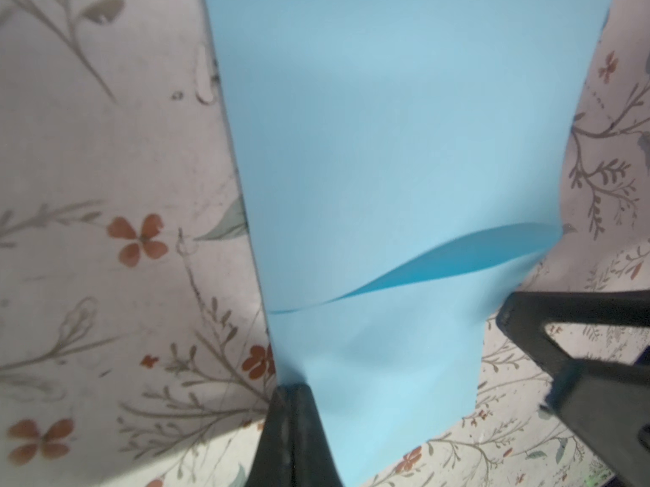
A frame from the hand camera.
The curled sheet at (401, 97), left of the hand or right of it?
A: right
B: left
A
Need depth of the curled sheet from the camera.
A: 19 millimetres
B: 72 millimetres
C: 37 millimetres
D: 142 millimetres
B
